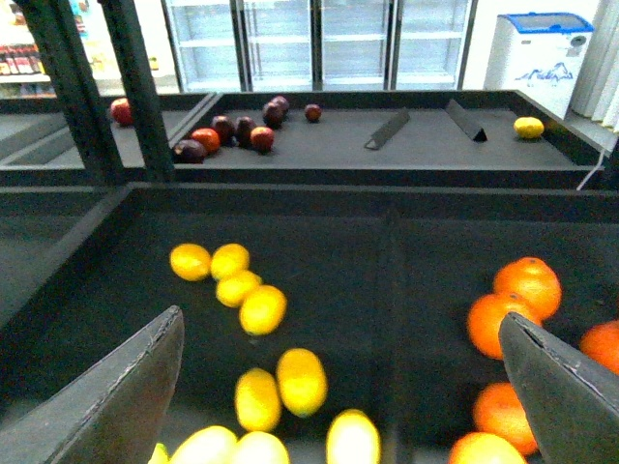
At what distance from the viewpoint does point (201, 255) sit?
720 millimetres

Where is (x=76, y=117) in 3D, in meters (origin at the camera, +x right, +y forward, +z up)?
(-0.510, 0.834, 0.260)

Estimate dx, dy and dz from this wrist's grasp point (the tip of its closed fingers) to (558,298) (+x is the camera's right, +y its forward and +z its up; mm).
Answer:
(367, 475, -71)

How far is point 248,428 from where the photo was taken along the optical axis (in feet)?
1.55

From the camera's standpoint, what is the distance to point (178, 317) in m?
0.10

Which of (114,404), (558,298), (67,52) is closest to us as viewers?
(114,404)

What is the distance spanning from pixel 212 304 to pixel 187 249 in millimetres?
114

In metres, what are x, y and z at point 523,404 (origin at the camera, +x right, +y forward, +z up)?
(0.051, 0.091, -0.040)

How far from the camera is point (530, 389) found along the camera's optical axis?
8.8 cm

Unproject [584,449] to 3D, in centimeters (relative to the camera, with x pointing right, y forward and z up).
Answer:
(5.3, 7.4, -4.1)

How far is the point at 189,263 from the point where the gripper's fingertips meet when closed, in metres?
0.65

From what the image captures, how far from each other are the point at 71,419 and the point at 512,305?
1.864 feet

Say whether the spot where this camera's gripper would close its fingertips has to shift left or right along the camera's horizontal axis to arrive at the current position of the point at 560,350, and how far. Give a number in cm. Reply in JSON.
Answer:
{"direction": "right", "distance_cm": 4.6}

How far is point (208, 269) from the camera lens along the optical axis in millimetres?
723

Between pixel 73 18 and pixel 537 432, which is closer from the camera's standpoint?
pixel 537 432

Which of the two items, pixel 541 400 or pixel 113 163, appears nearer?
pixel 541 400

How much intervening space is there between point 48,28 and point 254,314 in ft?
2.23

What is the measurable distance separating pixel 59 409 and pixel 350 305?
2.063 ft

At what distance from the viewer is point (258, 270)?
2.521 ft

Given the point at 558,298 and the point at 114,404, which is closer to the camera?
the point at 114,404

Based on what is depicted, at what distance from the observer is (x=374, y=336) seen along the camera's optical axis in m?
0.60

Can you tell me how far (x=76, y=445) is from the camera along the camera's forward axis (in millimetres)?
61

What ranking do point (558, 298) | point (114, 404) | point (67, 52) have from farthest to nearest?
point (67, 52) → point (558, 298) → point (114, 404)

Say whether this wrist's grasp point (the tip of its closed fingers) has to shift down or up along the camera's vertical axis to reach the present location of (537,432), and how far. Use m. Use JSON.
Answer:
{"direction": "down", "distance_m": 0.022}

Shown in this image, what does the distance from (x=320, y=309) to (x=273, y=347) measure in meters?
0.11

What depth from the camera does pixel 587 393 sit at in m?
0.07

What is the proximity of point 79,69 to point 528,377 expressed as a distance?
96.5cm
